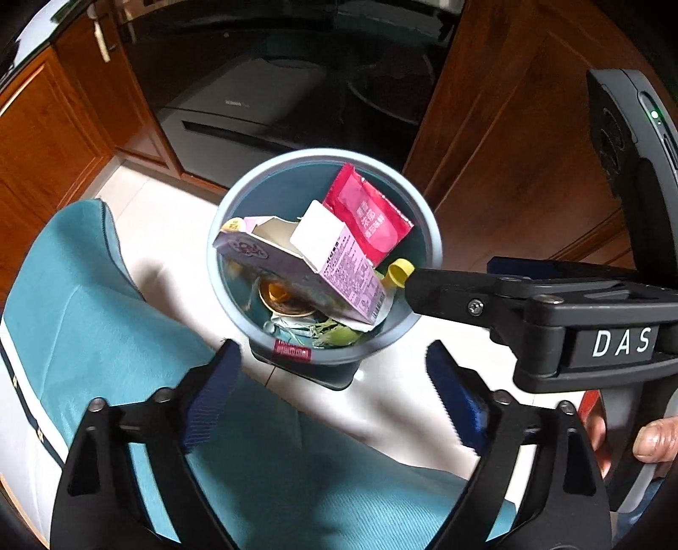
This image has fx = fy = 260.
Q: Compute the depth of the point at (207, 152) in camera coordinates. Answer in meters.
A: Maybe 0.506 m.
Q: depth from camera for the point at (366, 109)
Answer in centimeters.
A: It's roughly 27.4 cm from the lens.
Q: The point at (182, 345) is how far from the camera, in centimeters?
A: Close to 17.9 cm.
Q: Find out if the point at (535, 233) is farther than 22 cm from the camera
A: Yes
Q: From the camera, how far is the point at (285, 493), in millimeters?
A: Its depth is about 120 mm.
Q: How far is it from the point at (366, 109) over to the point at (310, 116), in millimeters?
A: My estimate is 89 mm.
